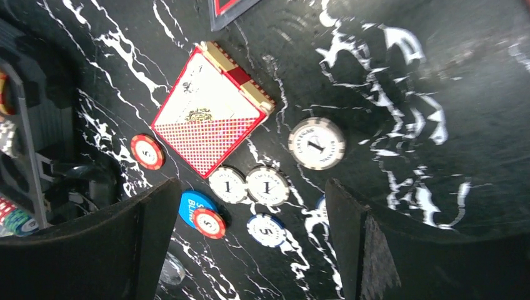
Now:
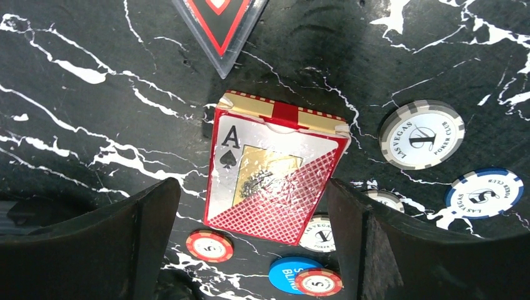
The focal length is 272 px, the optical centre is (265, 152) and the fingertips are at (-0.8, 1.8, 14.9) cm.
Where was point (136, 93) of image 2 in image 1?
[154, 7]
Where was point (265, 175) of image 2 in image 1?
[206, 112]
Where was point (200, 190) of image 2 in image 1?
[162, 103]
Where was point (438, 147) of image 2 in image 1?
[323, 158]
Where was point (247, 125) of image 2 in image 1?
[210, 69]
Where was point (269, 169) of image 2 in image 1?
[211, 108]
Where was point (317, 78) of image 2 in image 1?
[271, 67]
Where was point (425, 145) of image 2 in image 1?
[316, 151]
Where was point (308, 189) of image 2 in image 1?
[228, 138]
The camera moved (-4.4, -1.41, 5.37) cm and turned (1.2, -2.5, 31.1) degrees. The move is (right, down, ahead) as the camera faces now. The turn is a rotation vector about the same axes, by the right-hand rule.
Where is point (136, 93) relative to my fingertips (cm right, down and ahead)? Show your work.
Match in image 1: (154, 7)
Lens distortion: small, but there's too little parallax to triangulate reliably
Estimated depth ≈ 15.1 cm
Right of the camera = (x − centre x) × depth / focal length = (136 − 265) × 15.1 / 272 = -7.2 cm
Down from the camera = (y − centre y) × depth / focal length = (93 − 152) × 15.1 / 272 = -3.3 cm
Offset = (right, down, depth) − fingertips = (-7.2, -3.3, 15.1) − (-0.8, 1.8, 14.9) = (-6.4, -5.1, 0.2) cm
Between the fingers? no
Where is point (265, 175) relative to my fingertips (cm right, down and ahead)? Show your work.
Match in image 1: (206, 112)
Lens distortion: small
Corrected for the turn = (206, 112) rotated by (-1.2, 2.5, -31.1) degrees = (207, 151)
Parallax in x = 207 − 265 = -58 px
Pixels from centre = 207 − 265 = -58 px
Depth = (focal length × move right − pixels from centre × move ahead) / parallax = (272 × (-4.4) − (-58) × 5.37) / (-58) = (-1196.8 − (-311.46)) / (-58) = -885.34 / (-58) = 15.3 cm
Right of the camera = (x − centre x) × depth / focal length = (265 − 265) × 15.3 / 272 = 0.0 cm
Down from the camera = (y − centre y) × depth / focal length = (175 − 152) × 15.3 / 272 = 1.3 cm
Offset = (right, down, depth) − fingertips = (0.0, 1.3, 15.3) − (-0.8, 1.8, 14.9) = (0.8, -0.5, 0.4) cm
Between the fingers? maybe
